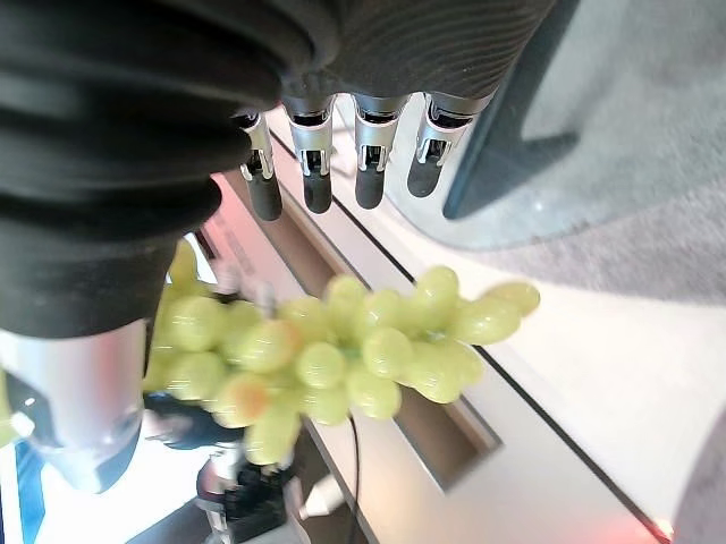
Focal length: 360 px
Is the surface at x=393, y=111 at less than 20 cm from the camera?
Yes.

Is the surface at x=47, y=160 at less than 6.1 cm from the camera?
Yes.

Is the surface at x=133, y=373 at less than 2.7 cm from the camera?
No.

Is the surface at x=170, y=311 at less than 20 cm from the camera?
Yes.

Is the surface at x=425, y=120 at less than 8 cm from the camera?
No.

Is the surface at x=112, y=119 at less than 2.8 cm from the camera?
No.

